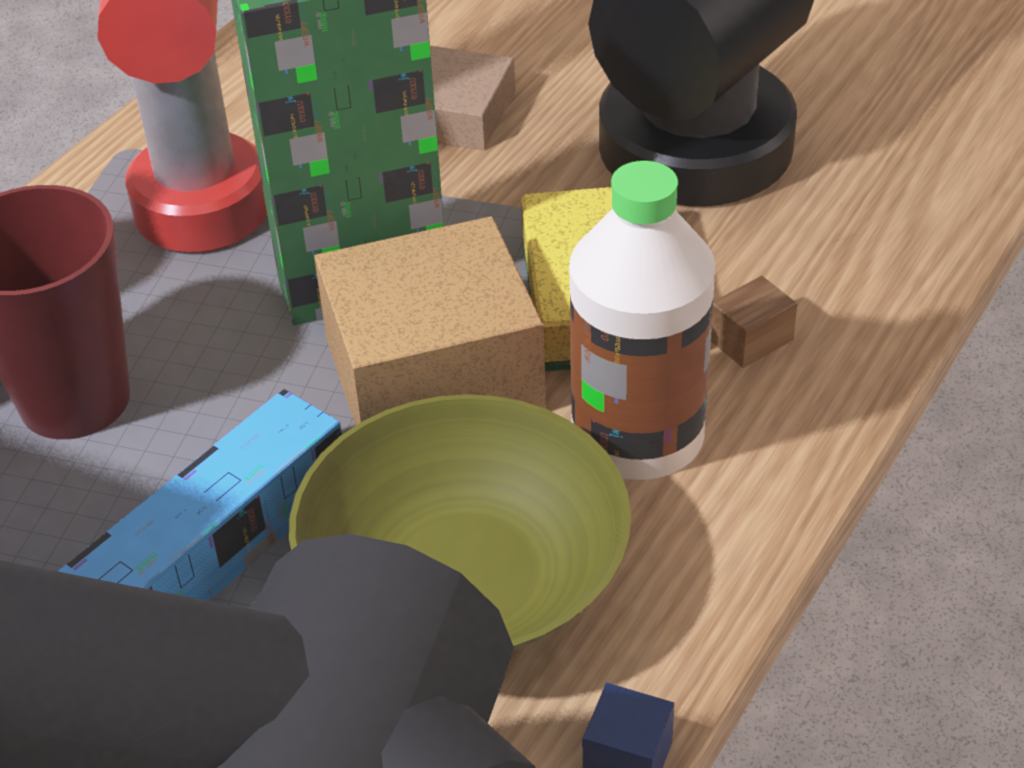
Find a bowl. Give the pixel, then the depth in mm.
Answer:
(479, 501), 869 mm

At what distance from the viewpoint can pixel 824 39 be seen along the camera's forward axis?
3.800 ft

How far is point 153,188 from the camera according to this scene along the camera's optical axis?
3.310ft

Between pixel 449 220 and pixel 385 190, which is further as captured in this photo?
pixel 449 220

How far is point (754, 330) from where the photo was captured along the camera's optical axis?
924mm

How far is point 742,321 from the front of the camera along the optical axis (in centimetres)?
92.4

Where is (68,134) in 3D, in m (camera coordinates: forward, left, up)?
(2.455, 0.625, 0.352)

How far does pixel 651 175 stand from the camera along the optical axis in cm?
79.6

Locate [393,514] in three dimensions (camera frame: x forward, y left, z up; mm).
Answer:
(860, 58, -64)

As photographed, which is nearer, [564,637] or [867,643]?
[564,637]

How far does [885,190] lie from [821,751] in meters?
0.809

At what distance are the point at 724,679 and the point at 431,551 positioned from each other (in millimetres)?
155

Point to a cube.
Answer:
[628, 730]

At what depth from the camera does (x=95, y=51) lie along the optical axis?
2601mm

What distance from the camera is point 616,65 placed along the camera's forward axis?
1.007m

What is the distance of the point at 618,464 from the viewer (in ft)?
2.885

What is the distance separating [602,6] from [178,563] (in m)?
0.405

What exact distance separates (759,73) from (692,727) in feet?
1.506

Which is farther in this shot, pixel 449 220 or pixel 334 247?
pixel 449 220
